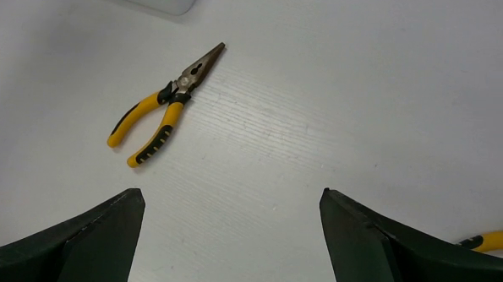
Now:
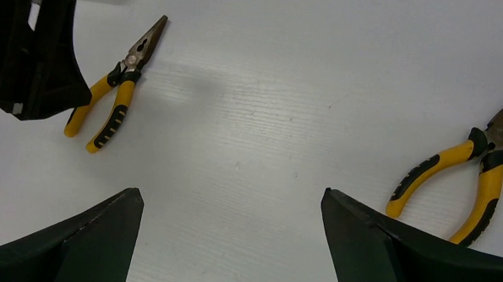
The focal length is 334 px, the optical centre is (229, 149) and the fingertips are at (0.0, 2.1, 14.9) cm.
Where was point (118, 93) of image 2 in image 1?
[166, 113]
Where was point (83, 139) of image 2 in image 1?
[125, 153]
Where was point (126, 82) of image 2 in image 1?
[175, 103]
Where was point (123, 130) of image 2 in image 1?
[166, 150]
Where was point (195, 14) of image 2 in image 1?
[252, 46]
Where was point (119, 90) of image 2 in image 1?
[167, 110]
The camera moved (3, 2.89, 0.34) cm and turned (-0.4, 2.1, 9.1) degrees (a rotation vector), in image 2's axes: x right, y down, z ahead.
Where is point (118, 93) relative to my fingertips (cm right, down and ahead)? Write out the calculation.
Same point in image 1: (166, 113)
Lens distortion: small
Without the rotation = (166, 113) rotated by (0.4, -2.1, -9.1) degrees = (148, 122)
Shift in x = 148 - 118 = 30 px
Pixels from centre = 148 - 229 = -81 px
Depth = (focal length * move right - pixels from centre * move ahead) / shift = (334 * 3 - (-81) * 0.34) / 30 = (1002 - (-27.54)) / 30 = 1029.54 / 30 = 34.3 cm
Right of the camera = (x - centre x) * depth / focal length = (118 - 229) * 34.3 / 334 = -11.4 cm
Down from the camera = (y - centre y) * depth / focal length = (93 - 149) * 34.3 / 334 = -5.8 cm
From the fingertips = (right, down, depth) - fingertips = (-11.4, -5.8, 34.3) - (0.0, 2.1, 14.9) = (-11.4, -7.9, 19.4) cm
Would closing now pinch that exact spot? no
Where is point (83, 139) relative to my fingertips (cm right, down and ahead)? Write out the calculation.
Same point in image 1: (125, 153)
Lens distortion: small
Without the rotation = (125, 153) rotated by (0.4, -2.1, -9.1) degrees = (113, 168)
Shift in x = 113 - 83 = 30 px
Pixels from centre = 113 - 229 = -116 px
Depth = (focal length * move right - pixels from centre * move ahead) / shift = (334 * 3 - (-116) * 0.34) / 30 = (1002 - (-39.44)) / 30 = 1041.44 / 30 = 34.7 cm
Right of the camera = (x - centre x) * depth / focal length = (83 - 229) * 34.7 / 334 = -15.2 cm
Down from the camera = (y - centre y) * depth / focal length = (139 - 149) * 34.7 / 334 = -1.0 cm
From the fingertips = (right, down, depth) - fingertips = (-15.2, -1.0, 34.7) - (0.0, 2.1, 14.9) = (-15.2, -3.1, 19.8) cm
Would closing now pinch that exact spot? no
